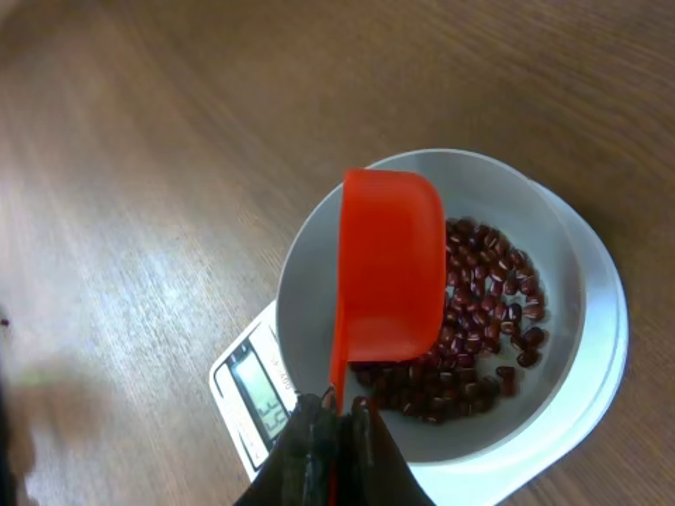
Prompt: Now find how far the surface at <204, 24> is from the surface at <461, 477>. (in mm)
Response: 453

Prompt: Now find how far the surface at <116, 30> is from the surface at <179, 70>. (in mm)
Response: 164

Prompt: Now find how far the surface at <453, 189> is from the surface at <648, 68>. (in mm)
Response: 144

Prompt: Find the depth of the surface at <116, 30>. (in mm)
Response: 538

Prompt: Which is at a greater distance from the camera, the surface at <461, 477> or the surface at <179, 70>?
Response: surface at <179, 70>

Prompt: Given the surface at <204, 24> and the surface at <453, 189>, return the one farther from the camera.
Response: surface at <204, 24>

